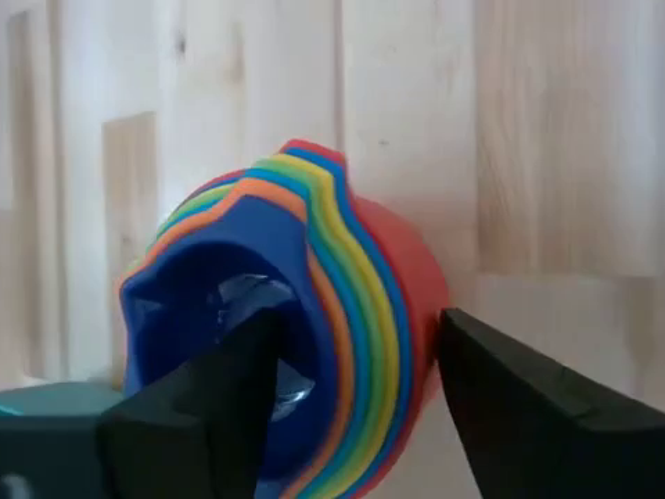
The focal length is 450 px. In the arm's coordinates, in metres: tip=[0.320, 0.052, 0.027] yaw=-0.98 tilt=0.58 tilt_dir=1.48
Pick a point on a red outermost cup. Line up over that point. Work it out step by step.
Red outermost cup: pixel (406, 298)
Spot straight below the gripper: (358, 328)
Offset right in the image ≈ 0.016 m
Offset up in the image ≈ 0.009 m
Image right, in the arm's axes = (cos(yaw), sin(yaw)) = (cos(-0.98), sin(-0.98)) = (0.557, -0.830)
Image up, in the arm's axes = (-sin(yaw), cos(yaw)) = (0.830, 0.557)
Move = offset right * image right + offset up * image up = 0.016 * (0.557, -0.830) + 0.009 * (0.830, 0.557) = (0.016, -0.008) m
Target = tip + move = (0.320, 0.052) + (0.016, -0.008) = (0.336, 0.044) m
Length of the move = sqrt(0.016^2 + (-0.008)^2) = 0.018 m
Lined up to begin with (within 0.02 m)? 0.018 < 0.02, so yes
